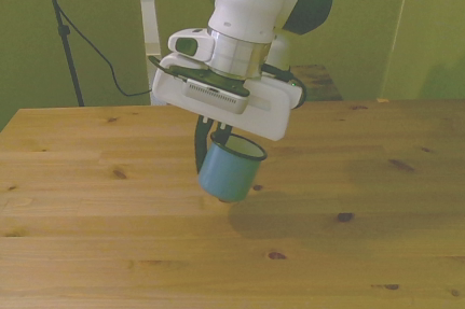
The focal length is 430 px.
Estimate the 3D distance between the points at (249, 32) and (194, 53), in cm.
7.8
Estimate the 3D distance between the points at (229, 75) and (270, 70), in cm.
5.6
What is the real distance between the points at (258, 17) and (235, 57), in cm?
5.5
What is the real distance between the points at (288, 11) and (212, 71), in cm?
14.0
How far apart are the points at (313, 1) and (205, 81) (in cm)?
18.3
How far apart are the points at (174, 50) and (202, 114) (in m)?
0.10
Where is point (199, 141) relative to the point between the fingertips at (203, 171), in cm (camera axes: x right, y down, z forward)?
-0.6, -4.7, -2.9
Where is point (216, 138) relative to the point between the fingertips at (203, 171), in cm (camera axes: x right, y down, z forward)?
1.9, -5.2, -3.9
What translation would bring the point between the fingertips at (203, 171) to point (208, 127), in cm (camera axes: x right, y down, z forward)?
0.8, -6.7, -4.2
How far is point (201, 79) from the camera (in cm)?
58.6
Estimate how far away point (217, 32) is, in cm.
53.3
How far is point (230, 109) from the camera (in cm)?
58.7
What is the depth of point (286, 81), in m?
0.57
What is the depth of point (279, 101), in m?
0.56
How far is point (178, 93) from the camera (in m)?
0.60
